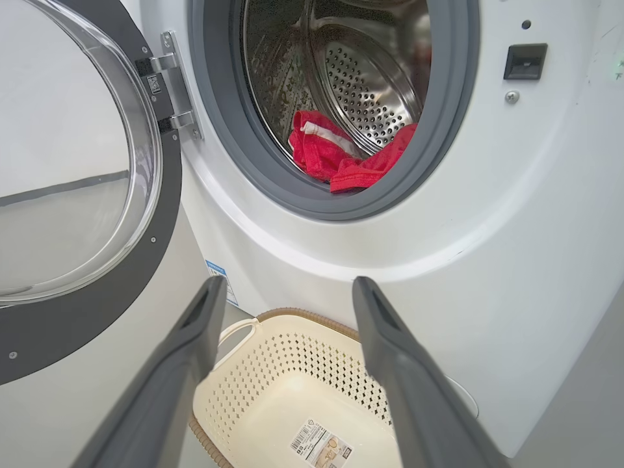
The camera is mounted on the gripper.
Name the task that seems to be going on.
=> moving laundry between washer and basket
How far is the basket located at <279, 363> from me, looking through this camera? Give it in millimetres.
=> Depth: 537mm.
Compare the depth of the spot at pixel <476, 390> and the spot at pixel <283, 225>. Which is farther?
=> The spot at pixel <283, 225> sits farther back.
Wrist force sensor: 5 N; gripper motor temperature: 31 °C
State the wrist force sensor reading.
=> 5 N
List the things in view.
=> washing machine, open door, red fabric, basket, gripper jaws
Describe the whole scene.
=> A white front-loading washing machine stands with its round door open to the left, and red fabric with a white strip lies in its metal drum. Below the opening is a cream perforated basket with a label inside and no laundry in view. Two dark gripper jaws reach in from the bottom of the photo.
